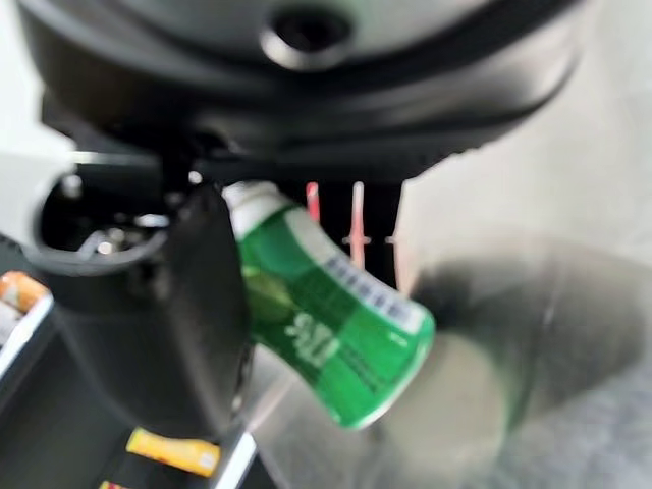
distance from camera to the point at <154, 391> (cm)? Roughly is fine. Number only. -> 7
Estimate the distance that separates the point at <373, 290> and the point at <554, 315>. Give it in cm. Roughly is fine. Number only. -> 5
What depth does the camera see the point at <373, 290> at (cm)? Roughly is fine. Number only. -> 9
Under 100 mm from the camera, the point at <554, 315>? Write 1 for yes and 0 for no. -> 1
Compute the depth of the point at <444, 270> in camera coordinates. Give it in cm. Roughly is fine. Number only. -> 12
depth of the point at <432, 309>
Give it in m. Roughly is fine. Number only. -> 0.11
